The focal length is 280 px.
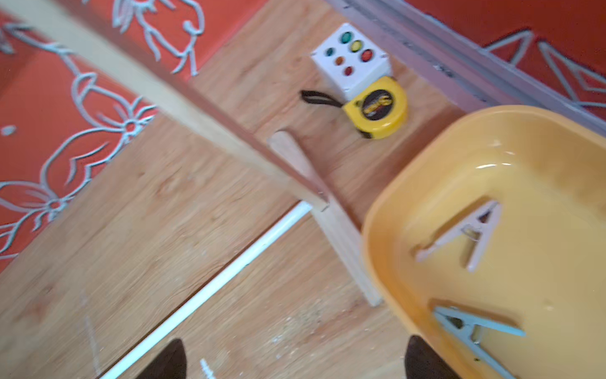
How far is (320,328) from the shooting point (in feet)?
0.900

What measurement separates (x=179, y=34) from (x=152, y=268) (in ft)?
1.204

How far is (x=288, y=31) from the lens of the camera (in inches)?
17.21

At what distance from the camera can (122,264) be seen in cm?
42.8

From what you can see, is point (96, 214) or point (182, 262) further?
point (96, 214)

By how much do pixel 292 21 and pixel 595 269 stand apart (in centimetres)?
44.5

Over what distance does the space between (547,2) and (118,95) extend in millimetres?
603

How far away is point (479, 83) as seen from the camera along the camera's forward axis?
308 millimetres

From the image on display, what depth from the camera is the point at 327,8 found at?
41.6 centimetres

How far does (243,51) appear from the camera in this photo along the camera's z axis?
1.548 ft

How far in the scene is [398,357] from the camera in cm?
23.9

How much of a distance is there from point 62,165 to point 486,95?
70.1 cm

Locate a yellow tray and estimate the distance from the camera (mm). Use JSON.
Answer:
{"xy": [512, 114], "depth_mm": 204}

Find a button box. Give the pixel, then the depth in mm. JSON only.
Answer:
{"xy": [350, 57], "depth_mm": 322}

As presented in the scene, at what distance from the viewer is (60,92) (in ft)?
1.502

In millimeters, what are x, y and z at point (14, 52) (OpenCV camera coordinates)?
(-420, -184, 401)

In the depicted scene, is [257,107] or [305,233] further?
[257,107]

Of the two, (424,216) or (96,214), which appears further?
(96,214)

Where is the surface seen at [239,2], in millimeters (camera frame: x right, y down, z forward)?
(-114, -309, 499)
